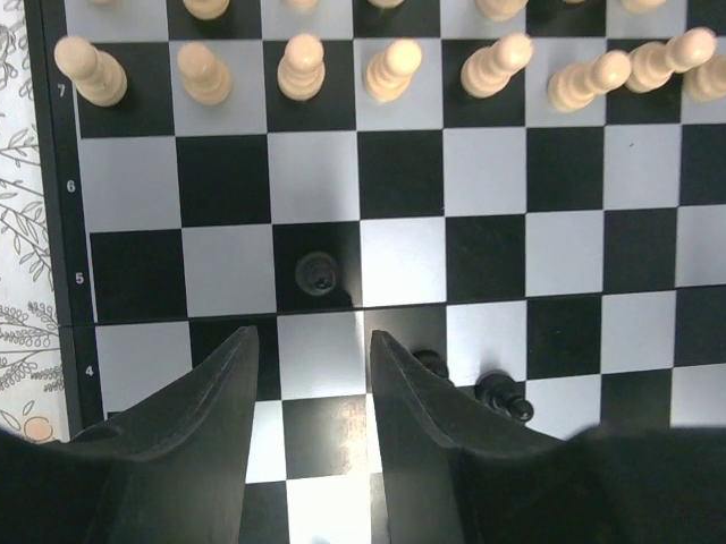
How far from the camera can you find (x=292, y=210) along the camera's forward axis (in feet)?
0.57

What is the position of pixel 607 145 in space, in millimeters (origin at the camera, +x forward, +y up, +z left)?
(192, 48, -92)

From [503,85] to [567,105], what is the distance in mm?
26

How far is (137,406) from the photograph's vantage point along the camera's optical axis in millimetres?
83

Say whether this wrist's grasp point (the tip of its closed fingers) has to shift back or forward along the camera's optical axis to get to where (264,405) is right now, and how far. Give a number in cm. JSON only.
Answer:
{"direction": "forward", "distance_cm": 2.9}

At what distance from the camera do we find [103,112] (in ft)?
0.52

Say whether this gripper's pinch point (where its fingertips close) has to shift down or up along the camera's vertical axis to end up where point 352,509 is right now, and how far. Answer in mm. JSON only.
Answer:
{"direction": "down", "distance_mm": 72}

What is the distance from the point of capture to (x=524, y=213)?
188mm

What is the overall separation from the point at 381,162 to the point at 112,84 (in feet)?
0.31

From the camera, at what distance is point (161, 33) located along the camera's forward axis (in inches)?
6.26

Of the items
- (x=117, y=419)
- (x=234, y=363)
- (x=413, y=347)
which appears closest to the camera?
(x=117, y=419)

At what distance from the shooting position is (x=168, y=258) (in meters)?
0.17

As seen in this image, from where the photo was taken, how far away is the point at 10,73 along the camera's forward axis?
166 mm

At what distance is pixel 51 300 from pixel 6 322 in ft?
0.06

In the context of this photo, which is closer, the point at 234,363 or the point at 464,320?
the point at 234,363

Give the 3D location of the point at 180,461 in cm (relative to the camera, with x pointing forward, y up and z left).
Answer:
(6.2, -2.5, 2.4)

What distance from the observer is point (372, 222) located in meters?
0.18

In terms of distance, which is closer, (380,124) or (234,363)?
(234,363)

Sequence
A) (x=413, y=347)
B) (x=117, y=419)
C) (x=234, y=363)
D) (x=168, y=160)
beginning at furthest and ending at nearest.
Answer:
1. (x=413, y=347)
2. (x=168, y=160)
3. (x=234, y=363)
4. (x=117, y=419)

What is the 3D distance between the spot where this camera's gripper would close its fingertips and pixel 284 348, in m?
0.03

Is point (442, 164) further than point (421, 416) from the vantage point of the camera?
Yes

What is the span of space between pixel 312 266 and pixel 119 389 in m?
0.08

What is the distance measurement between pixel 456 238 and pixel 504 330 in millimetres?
40

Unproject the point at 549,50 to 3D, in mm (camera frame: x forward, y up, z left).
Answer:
(184, 81, -68)

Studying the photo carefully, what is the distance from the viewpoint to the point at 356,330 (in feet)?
0.59

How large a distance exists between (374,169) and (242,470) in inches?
4.36

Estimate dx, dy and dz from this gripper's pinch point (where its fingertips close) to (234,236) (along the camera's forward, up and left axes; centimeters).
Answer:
(2.1, 3.3, 3.1)
